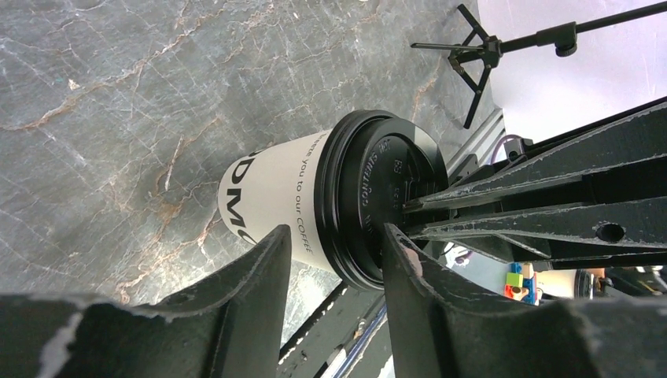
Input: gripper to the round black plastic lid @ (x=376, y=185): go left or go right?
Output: right
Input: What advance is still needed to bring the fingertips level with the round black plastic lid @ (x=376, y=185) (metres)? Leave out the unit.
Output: 0.014
